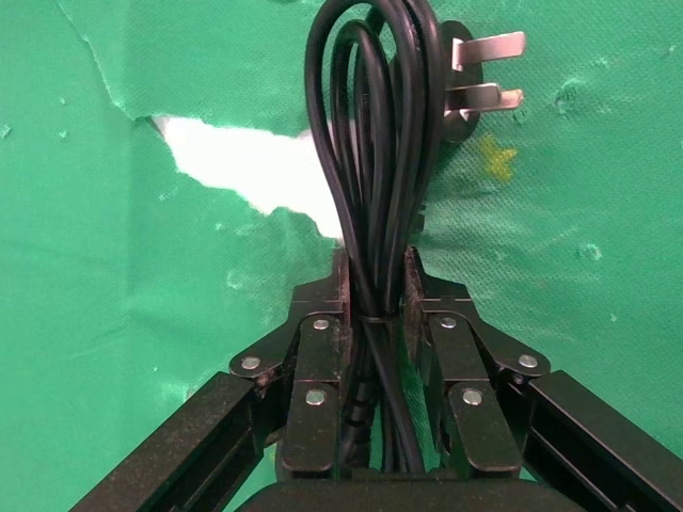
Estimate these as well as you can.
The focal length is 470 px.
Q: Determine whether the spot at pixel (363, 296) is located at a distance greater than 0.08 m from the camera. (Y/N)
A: Y
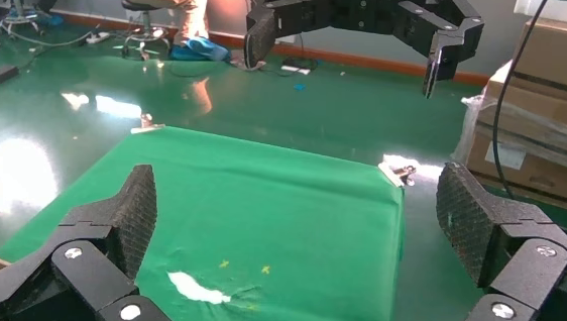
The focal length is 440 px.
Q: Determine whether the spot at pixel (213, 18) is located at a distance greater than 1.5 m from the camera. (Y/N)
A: Y
